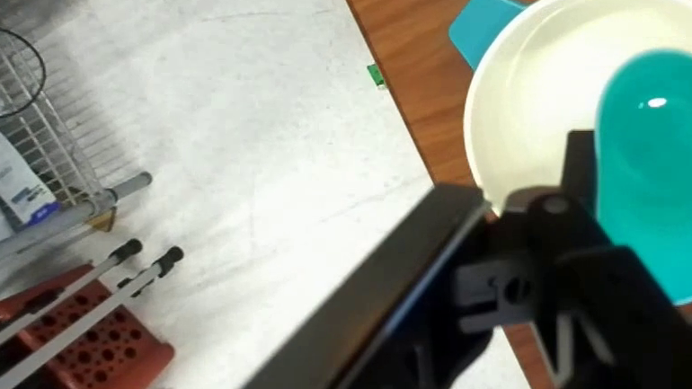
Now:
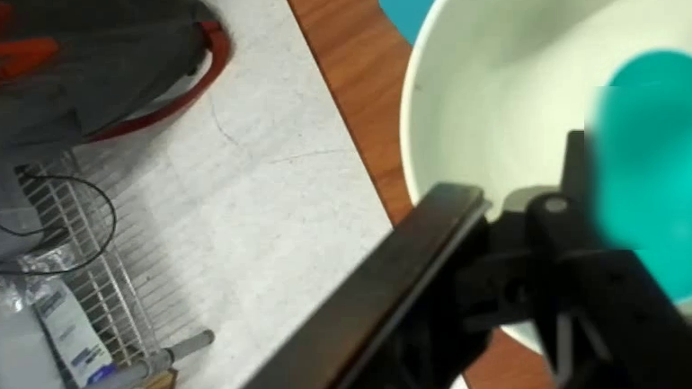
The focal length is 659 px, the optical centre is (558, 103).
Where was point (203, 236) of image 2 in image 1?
[135, 87]
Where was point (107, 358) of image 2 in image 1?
[50, 197]
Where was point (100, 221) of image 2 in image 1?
[29, 73]
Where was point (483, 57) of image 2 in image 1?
[507, 61]
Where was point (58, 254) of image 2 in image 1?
out of view
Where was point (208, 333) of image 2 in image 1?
[145, 175]
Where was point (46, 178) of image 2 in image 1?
out of view
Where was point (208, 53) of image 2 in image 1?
out of view
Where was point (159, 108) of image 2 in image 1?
out of view
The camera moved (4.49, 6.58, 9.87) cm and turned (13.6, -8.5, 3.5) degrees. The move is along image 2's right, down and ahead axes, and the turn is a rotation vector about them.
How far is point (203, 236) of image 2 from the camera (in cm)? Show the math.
Same point in image 1: (135, 87)
Lens distortion: small
With the camera's turn undone = (135, 87) rotated by (-13.6, 8.5, -3.5) degrees = (258, 263)
Disparity in x = 258 - 203 = 55 px
Pixels from centre = 258 - 558 = -300 px
Depth = (focal length * move right - pixels from centre * move ahead) / disparity = (659 * 4.49 - (-300) * 9.87) / 55 = (2958.91 - (-2961)) / 55 = 5919.91 / 55 = 107.6 cm
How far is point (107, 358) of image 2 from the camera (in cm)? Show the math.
Same point in image 1: (50, 197)
Lens distortion: small
With the camera's turn undone = (50, 197) rotated by (-13.6, 8.5, -3.5) degrees = (175, 376)
Disparity in x = 175 - 107 = 68 px
Pixels from centre = 175 - 558 = -383 px
Depth = (focal length * move right - pixels from centre * move ahead) / disparity = (659 * 4.49 - (-383) * 9.87) / 68 = (2958.91 - (-3780.21)) / 68 = 6739.12 / 68 = 99.1 cm
